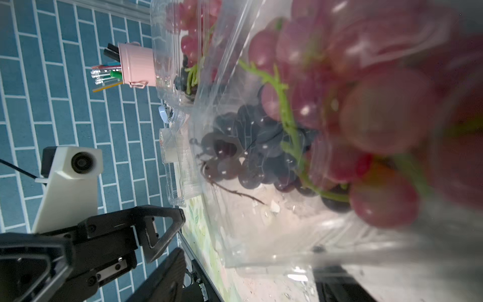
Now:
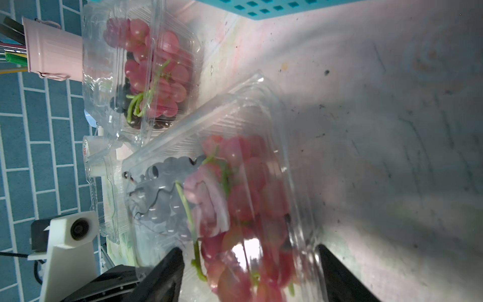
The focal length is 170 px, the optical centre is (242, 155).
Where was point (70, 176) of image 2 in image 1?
[154, 168]
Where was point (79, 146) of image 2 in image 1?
[158, 143]
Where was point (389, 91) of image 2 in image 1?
out of view
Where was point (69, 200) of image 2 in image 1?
[154, 187]
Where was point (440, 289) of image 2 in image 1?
out of view
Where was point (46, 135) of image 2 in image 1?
[137, 136]
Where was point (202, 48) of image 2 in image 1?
out of view
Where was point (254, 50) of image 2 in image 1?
out of view
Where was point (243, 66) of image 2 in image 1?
out of view
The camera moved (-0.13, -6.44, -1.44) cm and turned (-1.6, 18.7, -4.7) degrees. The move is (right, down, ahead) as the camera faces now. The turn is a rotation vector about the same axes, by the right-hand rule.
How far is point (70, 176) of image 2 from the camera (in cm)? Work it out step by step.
Same point in image 1: (154, 168)
Lens distortion: small
With the camera's turn undone = (154, 168) rotated by (1.6, -18.7, 4.7) degrees = (65, 154)
Parallax in y = 154 - 176 = -22 px
Pixels from centre = 154 - 155 = -1 px
Depth = (focal length * move down - pixels from centre * move ahead) / parallax = (170 * (-6.44) - (-1) * (-1.44)) / (-22) = (-1094.8 - 1.44) / (-22) = -1096.24 / (-22) = 49.8 cm
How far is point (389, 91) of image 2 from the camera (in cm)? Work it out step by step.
Same point in image 1: out of view, so can't triangulate
Depth ~ 9.5 cm
